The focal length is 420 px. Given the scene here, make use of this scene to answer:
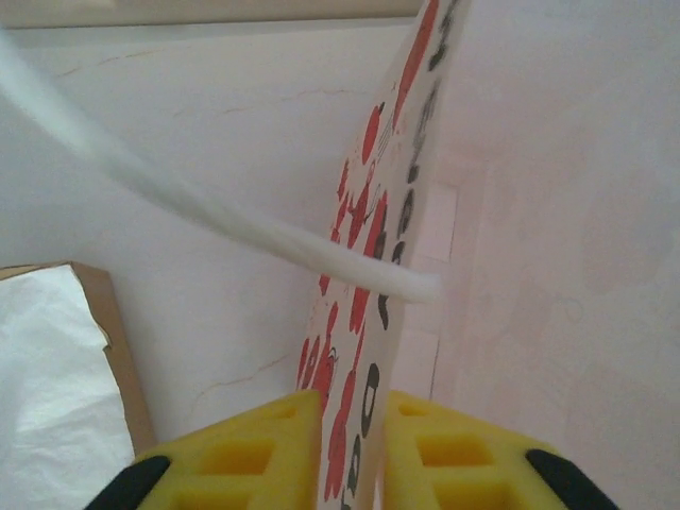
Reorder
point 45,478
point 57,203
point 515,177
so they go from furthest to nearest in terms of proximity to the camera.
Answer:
point 515,177
point 57,203
point 45,478

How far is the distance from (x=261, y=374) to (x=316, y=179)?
0.17 meters

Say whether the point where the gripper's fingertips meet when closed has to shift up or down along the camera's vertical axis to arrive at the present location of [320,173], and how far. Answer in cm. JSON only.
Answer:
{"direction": "up", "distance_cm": 10.4}

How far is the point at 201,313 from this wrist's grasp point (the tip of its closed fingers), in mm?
252

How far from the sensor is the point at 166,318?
0.32 meters

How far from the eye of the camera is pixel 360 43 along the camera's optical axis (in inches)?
15.15

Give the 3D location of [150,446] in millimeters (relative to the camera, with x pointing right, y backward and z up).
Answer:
(-130, -282, -131)

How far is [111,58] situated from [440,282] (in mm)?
331

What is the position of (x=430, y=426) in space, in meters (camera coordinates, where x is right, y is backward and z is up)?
(0.016, -0.072, -0.030)

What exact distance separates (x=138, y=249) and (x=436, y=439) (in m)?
0.31

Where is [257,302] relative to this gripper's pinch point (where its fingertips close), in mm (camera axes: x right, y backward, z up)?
(-67, -236, -3)

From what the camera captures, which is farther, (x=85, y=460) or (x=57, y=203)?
(x=57, y=203)

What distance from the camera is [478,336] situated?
0.36 metres

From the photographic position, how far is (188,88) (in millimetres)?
349

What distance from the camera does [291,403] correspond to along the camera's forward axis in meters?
0.08

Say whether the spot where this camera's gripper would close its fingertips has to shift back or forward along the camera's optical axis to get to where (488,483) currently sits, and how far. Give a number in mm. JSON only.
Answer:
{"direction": "back", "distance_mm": 36}

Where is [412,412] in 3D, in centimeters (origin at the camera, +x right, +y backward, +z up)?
(1.4, -7.9, -3.0)

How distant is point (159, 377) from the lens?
0.31 m

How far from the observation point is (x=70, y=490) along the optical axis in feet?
0.87

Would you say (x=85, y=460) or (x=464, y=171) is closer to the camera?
(x=85, y=460)

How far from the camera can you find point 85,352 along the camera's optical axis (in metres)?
0.27

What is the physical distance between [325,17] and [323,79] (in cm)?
7.4

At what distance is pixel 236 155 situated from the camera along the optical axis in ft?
1.14

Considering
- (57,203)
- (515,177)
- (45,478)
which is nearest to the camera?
(45,478)

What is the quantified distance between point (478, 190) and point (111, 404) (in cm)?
33.7

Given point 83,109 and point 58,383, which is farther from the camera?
point 83,109

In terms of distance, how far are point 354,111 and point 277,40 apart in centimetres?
9.2
